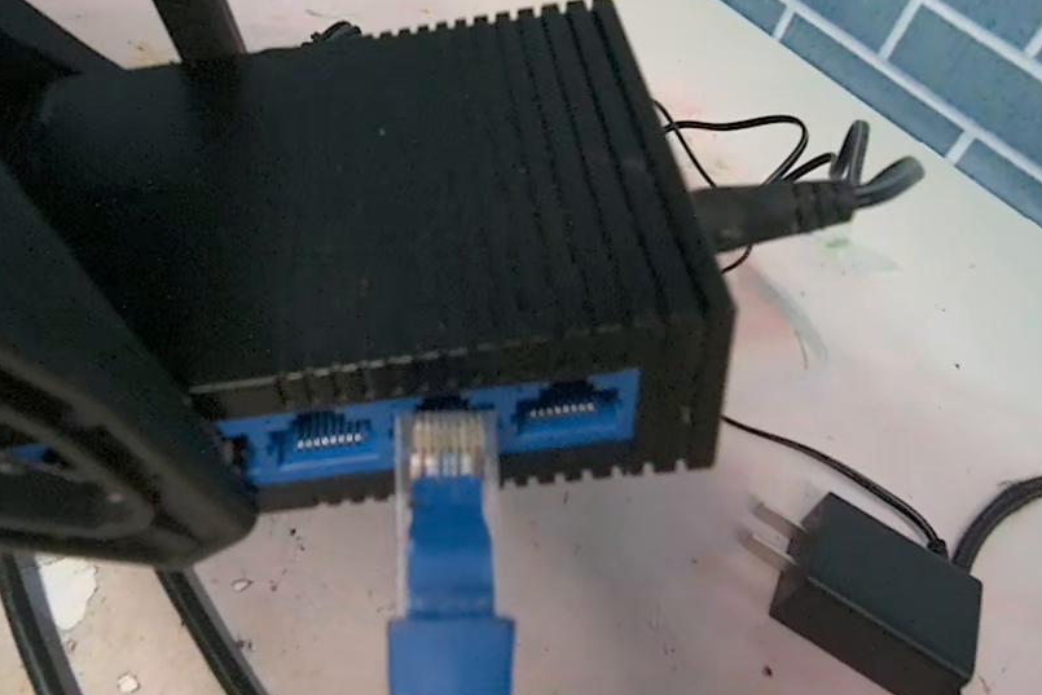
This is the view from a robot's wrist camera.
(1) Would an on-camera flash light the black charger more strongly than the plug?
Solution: No
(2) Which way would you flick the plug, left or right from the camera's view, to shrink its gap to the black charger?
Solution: Right
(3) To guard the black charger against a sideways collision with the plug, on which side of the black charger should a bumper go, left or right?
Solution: Left
